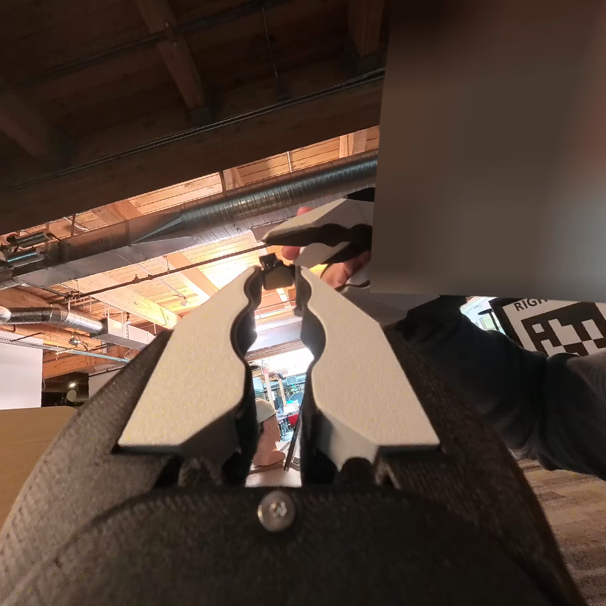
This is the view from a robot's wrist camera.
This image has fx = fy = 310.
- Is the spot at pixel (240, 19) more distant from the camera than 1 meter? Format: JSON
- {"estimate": true}
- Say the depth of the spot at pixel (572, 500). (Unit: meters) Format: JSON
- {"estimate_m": 2.24}
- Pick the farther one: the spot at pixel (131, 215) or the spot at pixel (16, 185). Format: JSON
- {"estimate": "spot at pixel (131, 215)"}
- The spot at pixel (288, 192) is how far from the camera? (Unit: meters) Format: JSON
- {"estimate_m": 2.62}
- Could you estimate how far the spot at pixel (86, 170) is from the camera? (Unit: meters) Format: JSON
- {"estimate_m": 2.33}
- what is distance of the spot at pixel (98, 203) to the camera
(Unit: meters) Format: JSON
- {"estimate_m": 2.44}
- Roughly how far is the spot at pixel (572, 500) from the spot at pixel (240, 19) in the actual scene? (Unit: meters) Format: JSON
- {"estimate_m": 3.92}
